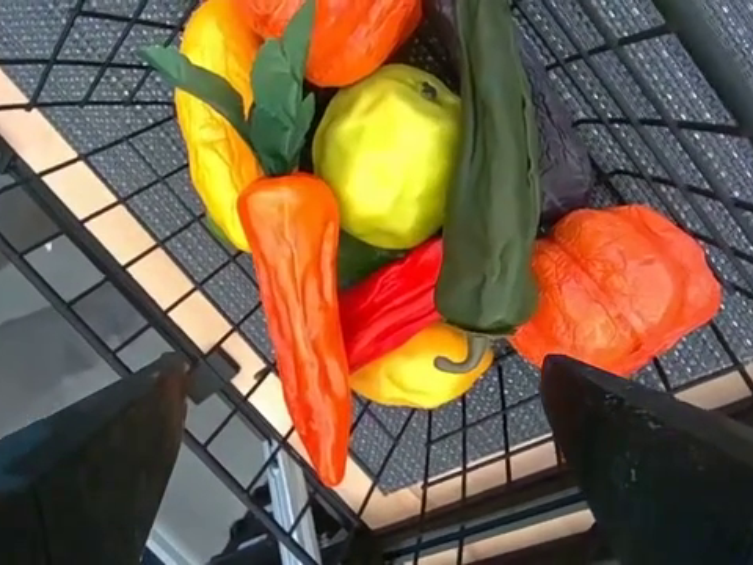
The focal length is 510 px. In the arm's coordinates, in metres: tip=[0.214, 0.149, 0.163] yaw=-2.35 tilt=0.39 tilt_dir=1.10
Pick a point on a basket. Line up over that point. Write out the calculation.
Basket: at (744, 178)
Going straight down, the gripper lands at: (444, 231)
Error right in the picture: about 0.112 m
Error up in the picture: about 0.008 m
Picture right, in the arm's axes = (cos(yaw), sin(yaw)) = (cos(-2.35), sin(-2.35)) = (-0.703, -0.711)
Picture up, in the arm's axes = (-sin(yaw), cos(yaw)) = (0.711, -0.703)
Move = error right * picture right + error up * picture up = 0.112 * (-0.703, -0.711) + 0.008 * (0.711, -0.703) = (-0.073, -0.085) m
New position = tip + move = (0.214, 0.149) + (-0.073, -0.085) = (0.141, 0.064) m
Distance to move = sqrt((-0.073)^2 + (-0.085)^2) = 0.112 m
Already lined up (within 0.02 m)? 0.112 >= 0.02, so no
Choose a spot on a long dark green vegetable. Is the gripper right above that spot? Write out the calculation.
Long dark green vegetable: at (487, 289)
Going straight down, the gripper lands at: (444, 231)
Error right in the picture: about 0.018 m
Error up in the picture: about -0.013 m
Picture right, in the arm's axes = (cos(yaw), sin(yaw)) = (cos(-2.35), sin(-2.35)) = (-0.703, -0.711)
Picture up, in the arm's axes = (-sin(yaw), cos(yaw)) = (0.711, -0.703)
Move = error right * picture right + error up * picture up = 0.018 * (-0.703, -0.711) + (-0.013) * (0.711, -0.703) = (-0.022, -0.004) m
New position = tip + move = (0.214, 0.149) + (-0.022, -0.004) = (0.192, 0.145) m
Distance to move = sqrt((-0.022)^2 + (-0.004)^2) = 0.022 m
Lined up (within 0.02 m)? 0.022 >= 0.02, so no
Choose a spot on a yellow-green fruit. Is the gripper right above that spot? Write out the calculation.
Yellow-green fruit: at (388, 131)
Going straight down, the gripper lands at: (444, 231)
Error right in the picture: about -0.027 m
Error up in the picture: about 0.031 m
Picture right, in the arm's axes = (cos(yaw), sin(yaw)) = (cos(-2.35), sin(-2.35)) = (-0.703, -0.711)
Picture up, in the arm's axes = (-sin(yaw), cos(yaw)) = (0.711, -0.703)
Move = error right * picture right + error up * picture up = -0.027 * (-0.703, -0.711) + 0.031 * (0.711, -0.703) = (0.041, -0.003) m
New position = tip + move = (0.214, 0.149) + (0.041, -0.003) = (0.255, 0.146) m
Distance to move = sqrt(0.041^2 + (-0.003)^2) = 0.041 m
Lined up (within 0.02 m)? 0.041 >= 0.02, so no
